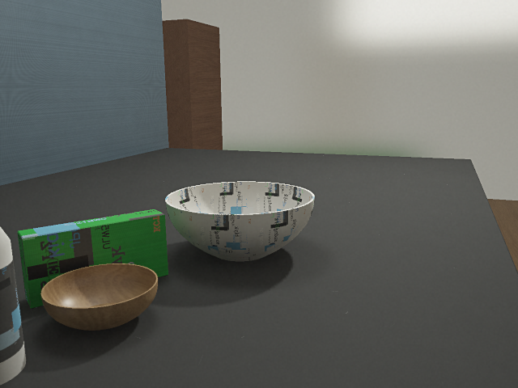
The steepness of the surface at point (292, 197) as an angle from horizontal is 76°.
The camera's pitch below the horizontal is 13°.
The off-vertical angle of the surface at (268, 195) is 16°.
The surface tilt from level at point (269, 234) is 65°.
